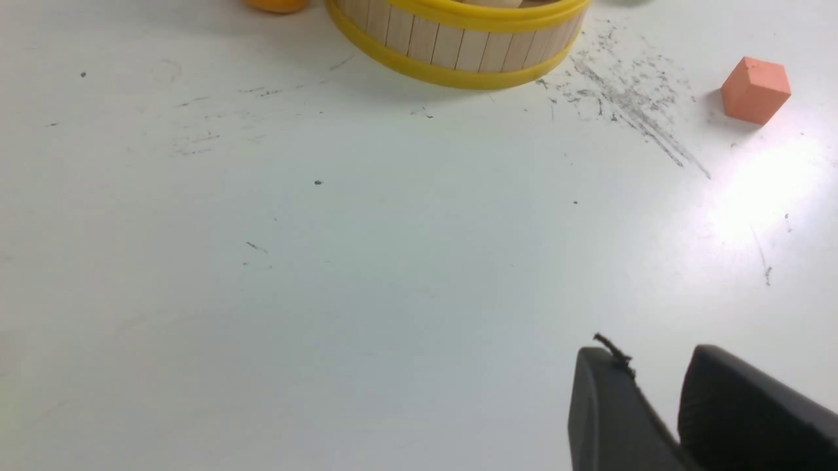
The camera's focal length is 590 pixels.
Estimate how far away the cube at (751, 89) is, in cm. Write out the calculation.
Physical size ~ 4.9 cm
Endpoints: (725, 82), (786, 99)
Size in the image = sqrt((786 - 725)**2 + (99 - 82)**2) = 63 px
Distance from the camera = focal length * physical size / size in the image = 590 * 4.9 / 63 = 45.9 cm
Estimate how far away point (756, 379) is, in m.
0.099
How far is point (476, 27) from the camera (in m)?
0.413
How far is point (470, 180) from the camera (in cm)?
40.8
